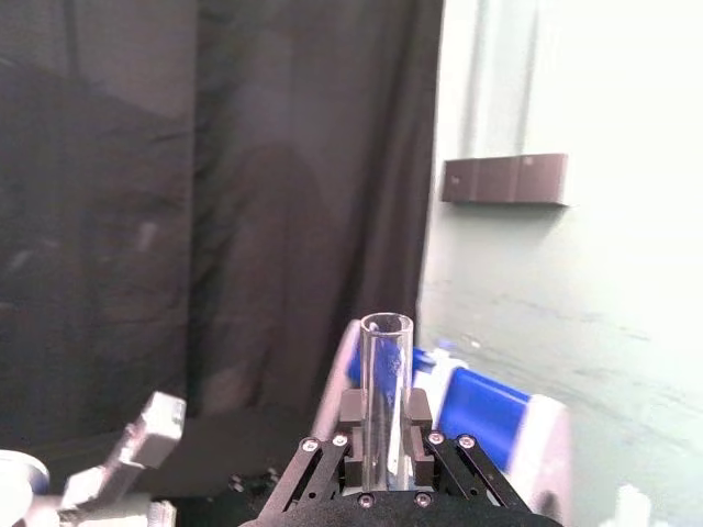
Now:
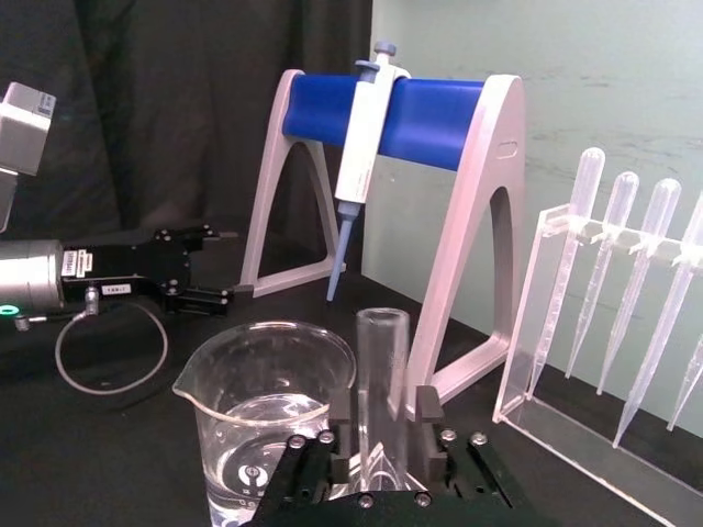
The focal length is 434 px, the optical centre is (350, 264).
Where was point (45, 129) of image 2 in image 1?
[176, 435]
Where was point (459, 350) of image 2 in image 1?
out of view
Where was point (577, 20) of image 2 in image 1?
[611, 278]
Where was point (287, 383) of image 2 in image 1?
out of view
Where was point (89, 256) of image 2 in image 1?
[174, 511]
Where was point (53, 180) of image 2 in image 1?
[137, 374]
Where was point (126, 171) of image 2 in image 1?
[199, 366]
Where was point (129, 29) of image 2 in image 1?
[225, 253]
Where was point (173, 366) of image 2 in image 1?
out of view
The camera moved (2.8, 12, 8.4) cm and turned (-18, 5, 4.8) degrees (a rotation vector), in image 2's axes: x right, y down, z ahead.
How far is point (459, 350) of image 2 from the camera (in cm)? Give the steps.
In image 1: out of view, so can't triangulate
Depth ≈ 48.1 cm
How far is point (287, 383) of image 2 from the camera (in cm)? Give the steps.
In image 1: out of view, so can't triangulate
Depth ≈ 29.5 cm
